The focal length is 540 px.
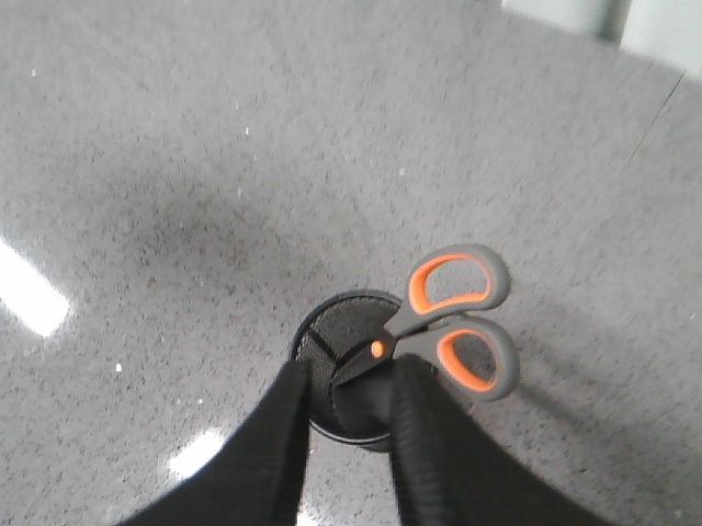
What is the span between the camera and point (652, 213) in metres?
0.416

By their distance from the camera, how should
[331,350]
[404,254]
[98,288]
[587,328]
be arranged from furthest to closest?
[98,288] > [404,254] > [587,328] > [331,350]

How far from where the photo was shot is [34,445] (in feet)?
1.404

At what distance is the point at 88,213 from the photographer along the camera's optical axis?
0.518 meters

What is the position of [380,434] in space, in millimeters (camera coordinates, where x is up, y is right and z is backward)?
(-109, 15, -321)

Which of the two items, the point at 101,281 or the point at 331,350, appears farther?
the point at 101,281

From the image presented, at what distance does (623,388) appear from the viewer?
367mm

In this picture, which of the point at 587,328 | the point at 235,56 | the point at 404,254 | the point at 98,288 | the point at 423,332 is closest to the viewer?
the point at 423,332

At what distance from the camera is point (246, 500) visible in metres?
0.065

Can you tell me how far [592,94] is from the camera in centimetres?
46.9

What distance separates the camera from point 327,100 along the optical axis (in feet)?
1.718

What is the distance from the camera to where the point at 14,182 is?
0.554 m

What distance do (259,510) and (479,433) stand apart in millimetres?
36

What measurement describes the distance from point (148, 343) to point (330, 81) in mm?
298

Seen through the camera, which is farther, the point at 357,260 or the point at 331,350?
the point at 357,260

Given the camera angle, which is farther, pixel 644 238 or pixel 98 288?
pixel 98 288

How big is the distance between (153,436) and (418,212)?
275mm

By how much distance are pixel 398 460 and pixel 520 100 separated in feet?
1.437

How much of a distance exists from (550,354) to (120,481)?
1.083 ft

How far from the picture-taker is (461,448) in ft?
0.254

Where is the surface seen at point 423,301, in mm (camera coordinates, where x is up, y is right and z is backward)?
(-27, 37, -292)

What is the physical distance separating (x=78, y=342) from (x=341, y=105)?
1.037ft

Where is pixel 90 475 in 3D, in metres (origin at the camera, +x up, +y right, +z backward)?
(-0.169, -0.200, -0.410)
